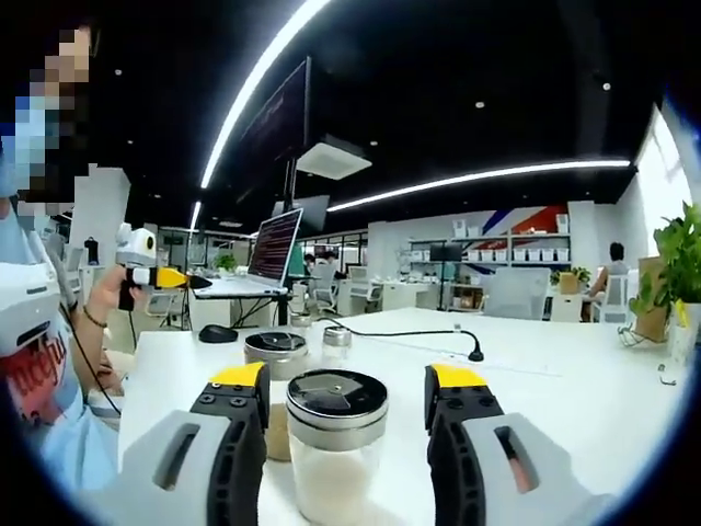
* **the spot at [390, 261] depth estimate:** 5.30 m
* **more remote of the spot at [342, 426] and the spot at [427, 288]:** the spot at [427, 288]
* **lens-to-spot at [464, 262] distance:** 4.74 m
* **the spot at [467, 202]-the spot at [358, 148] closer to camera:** the spot at [358, 148]
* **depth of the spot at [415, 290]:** 3.59 m
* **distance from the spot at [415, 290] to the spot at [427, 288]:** 0.43 m
